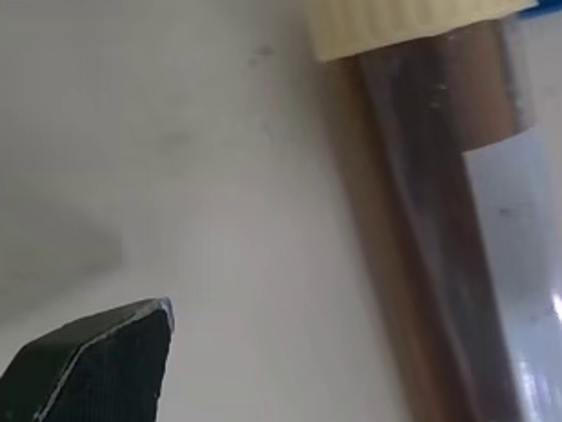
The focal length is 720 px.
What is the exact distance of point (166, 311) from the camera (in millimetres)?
101

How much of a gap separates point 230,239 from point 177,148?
17 mm

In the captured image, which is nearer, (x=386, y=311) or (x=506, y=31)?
(x=506, y=31)

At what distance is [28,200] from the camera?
0.11m

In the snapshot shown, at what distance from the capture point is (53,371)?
0.238 ft

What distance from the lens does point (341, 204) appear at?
13.0 cm

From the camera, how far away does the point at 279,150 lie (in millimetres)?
125

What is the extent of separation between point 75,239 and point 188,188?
1.9 centimetres

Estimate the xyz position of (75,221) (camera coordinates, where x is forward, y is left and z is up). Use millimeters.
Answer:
(114, 31, -2)

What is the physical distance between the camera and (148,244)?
0.12 meters

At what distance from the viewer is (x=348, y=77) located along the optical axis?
0.421ft

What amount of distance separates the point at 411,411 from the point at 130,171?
0.232 ft

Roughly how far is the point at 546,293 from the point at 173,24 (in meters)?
0.07

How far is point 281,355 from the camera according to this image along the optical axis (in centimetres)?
12.7

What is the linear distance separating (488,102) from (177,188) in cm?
5.1

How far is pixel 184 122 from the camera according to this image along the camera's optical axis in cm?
11.9

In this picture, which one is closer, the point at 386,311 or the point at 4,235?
the point at 4,235

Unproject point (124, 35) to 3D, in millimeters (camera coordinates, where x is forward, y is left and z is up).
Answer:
(115, 24, 27)

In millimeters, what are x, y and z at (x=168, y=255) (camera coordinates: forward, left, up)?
(119, 18, -7)
